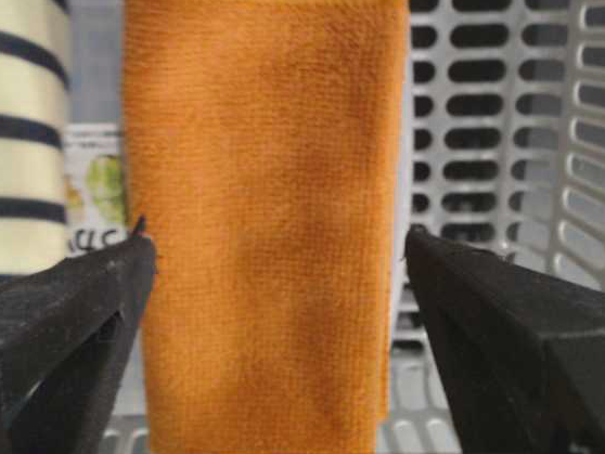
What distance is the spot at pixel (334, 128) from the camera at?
173 mm.

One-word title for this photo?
Towels

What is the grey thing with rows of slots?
A plastic basket

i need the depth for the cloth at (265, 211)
180 mm.

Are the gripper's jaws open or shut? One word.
Open

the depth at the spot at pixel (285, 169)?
177 mm.

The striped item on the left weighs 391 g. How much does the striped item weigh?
391 g

